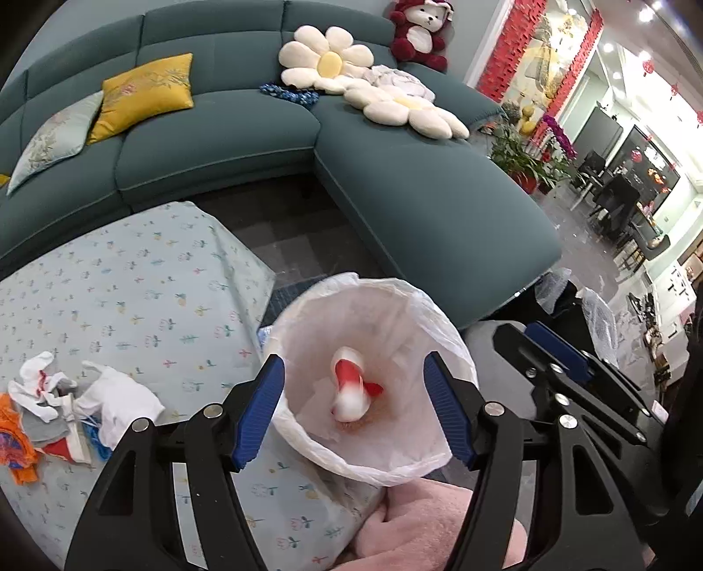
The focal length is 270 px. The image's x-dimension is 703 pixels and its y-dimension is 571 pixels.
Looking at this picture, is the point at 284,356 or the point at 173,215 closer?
the point at 284,356

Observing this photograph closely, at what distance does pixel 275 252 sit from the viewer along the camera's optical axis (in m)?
0.935

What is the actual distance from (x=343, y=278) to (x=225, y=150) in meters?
0.642

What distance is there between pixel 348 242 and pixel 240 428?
998 mm

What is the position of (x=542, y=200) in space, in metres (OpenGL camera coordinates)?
(2.039, 0.918, -2.281)

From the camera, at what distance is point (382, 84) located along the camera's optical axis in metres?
1.069

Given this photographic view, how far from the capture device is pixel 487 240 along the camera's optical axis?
599mm

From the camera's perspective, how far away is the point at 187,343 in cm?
27.0

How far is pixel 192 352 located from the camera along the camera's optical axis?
10.49 inches

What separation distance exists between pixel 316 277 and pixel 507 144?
4.968 feet

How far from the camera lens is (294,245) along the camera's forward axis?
975mm

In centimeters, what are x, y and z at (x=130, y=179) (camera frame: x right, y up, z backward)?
(-64.9, 31.0, -54.6)

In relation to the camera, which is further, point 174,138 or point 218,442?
point 174,138

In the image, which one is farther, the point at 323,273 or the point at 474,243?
the point at 323,273

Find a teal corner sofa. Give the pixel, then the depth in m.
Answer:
(418, 198), 0.617 m

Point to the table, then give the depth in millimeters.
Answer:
[145, 299], 282 millimeters

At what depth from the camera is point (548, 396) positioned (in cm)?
8.4

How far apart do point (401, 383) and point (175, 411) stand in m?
0.340

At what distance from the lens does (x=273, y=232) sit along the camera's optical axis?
98.8cm

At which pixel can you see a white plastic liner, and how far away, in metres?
(398, 472), 0.218 metres

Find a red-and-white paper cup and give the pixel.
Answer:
(352, 391)
